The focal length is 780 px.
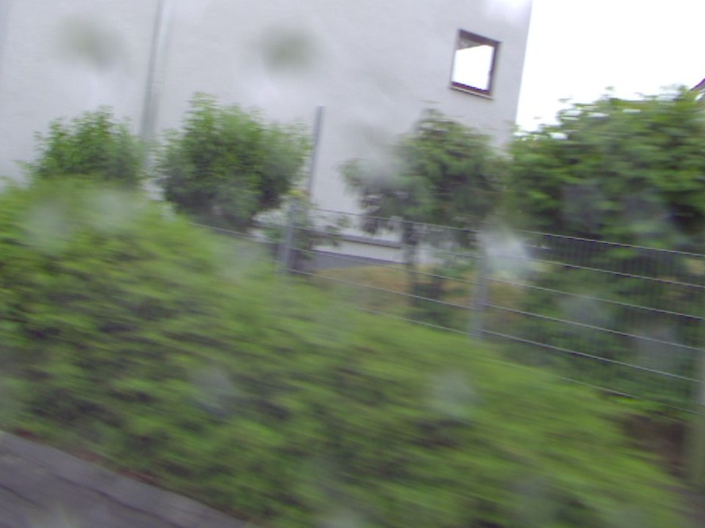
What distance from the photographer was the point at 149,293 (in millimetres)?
3431

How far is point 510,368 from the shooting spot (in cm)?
623

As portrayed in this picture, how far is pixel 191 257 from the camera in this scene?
3.89 m

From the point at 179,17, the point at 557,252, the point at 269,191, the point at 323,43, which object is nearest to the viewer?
the point at 557,252

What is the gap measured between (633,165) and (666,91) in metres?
1.06

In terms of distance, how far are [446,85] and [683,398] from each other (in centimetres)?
1230

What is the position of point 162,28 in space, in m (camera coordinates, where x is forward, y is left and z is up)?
(13.49, 3.36, 4.00)

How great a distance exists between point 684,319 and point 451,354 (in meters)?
1.84

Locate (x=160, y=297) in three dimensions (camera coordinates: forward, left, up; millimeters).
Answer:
(3440, 853, -140)

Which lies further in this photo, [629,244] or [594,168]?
[594,168]

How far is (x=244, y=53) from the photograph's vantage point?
1438cm

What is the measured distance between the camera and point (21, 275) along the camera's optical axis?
3.71 meters

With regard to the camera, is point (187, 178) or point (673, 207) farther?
point (187, 178)

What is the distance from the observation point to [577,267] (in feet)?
22.1

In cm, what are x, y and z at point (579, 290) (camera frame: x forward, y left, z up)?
(631, -179, -19)

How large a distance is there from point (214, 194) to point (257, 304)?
245 inches

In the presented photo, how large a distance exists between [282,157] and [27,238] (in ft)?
18.7

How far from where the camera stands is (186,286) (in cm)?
353

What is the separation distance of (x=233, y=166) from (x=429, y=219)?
9.83 ft

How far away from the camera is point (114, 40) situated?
1318 centimetres

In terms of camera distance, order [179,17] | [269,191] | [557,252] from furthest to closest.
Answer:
[179,17] > [269,191] > [557,252]

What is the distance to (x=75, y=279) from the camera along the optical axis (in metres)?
3.58

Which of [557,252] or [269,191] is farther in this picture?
[269,191]
